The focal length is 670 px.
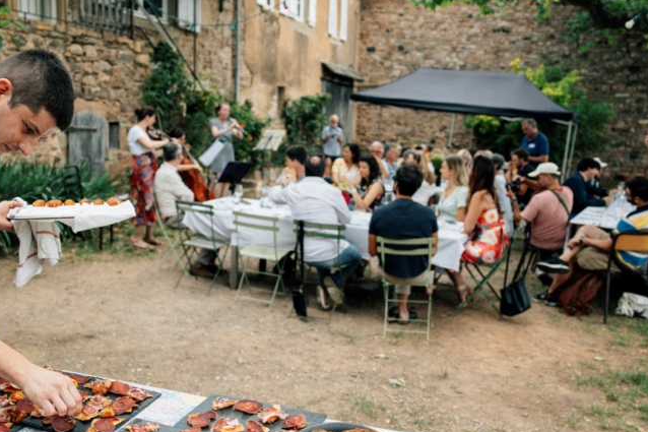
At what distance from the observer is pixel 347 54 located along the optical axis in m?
22.8

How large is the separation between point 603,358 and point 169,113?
8956mm

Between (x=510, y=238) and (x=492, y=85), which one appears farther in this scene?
(x=492, y=85)

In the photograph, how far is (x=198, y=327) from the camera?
236 inches

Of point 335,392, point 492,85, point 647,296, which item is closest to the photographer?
point 335,392

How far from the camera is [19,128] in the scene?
1814 mm

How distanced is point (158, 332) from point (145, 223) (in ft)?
11.6

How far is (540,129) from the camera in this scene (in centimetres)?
1934

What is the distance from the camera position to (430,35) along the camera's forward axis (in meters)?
22.4

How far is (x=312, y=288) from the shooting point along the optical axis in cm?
760

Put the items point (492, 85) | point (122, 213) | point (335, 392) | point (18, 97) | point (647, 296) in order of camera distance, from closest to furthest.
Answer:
1. point (18, 97)
2. point (122, 213)
3. point (335, 392)
4. point (647, 296)
5. point (492, 85)

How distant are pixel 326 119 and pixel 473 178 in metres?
13.8

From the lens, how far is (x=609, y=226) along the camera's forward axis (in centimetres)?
758

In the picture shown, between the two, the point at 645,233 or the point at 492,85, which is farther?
the point at 492,85

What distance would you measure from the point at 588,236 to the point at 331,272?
2638 mm

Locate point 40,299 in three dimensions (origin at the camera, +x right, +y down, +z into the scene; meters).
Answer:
(-2.87, 0.84, 6.51)

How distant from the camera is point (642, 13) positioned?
10.8m

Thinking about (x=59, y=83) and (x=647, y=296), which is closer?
(x=59, y=83)

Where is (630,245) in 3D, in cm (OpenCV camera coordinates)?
(290, 30, 677)

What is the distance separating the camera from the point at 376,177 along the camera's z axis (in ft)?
32.0

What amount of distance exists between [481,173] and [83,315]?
401 cm

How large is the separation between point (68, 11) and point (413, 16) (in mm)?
14465

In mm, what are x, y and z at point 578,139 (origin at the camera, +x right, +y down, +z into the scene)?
(6885, -2038, 19452)
